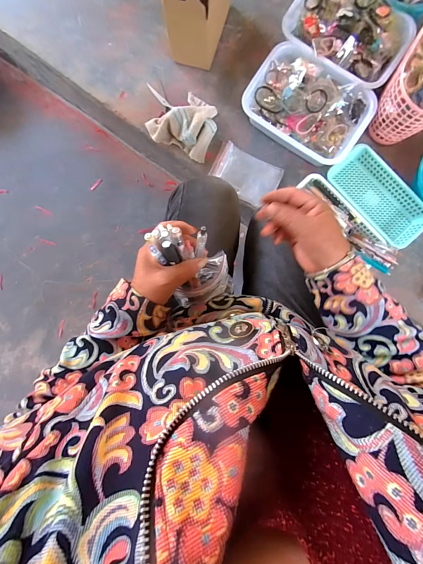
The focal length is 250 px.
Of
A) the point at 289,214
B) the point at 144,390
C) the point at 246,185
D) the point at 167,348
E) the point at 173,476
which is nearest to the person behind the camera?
the point at 173,476

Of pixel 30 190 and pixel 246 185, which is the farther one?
pixel 30 190

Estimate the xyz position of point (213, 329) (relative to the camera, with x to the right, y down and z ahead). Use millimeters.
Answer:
(2, 47, 251)

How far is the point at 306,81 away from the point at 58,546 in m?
0.849

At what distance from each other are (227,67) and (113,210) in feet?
1.774

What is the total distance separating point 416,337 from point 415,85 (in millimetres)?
581

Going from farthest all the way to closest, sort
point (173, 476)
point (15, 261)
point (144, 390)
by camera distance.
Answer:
1. point (15, 261)
2. point (144, 390)
3. point (173, 476)

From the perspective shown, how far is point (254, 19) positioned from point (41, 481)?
100.9 cm

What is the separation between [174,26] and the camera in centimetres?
57.3

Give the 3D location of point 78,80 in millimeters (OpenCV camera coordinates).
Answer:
(-360, -546, 689)

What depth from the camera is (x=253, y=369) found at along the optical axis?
0.155m

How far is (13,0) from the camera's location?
699mm

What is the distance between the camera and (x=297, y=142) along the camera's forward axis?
630 millimetres

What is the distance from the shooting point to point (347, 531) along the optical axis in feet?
0.448

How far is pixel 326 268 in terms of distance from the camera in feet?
1.006

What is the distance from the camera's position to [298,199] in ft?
1.027

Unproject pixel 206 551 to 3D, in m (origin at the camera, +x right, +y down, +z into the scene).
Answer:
(-0.002, 0.117, 0.109)

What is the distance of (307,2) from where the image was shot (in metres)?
0.638

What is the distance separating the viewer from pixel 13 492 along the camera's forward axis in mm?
151

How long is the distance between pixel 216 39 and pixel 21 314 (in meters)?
0.990

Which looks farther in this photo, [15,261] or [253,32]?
[15,261]

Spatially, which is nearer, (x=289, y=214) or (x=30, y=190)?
(x=289, y=214)

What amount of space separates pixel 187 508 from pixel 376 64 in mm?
904
